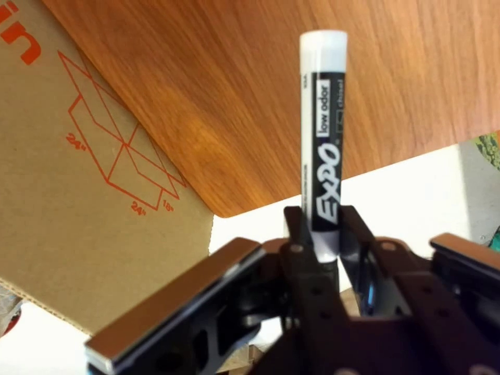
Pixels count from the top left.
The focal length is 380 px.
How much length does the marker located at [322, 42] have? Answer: 9.6 centimeters.
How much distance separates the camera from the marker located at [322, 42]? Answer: 14.6 centimeters.
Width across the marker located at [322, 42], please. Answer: 1.7 centimeters.
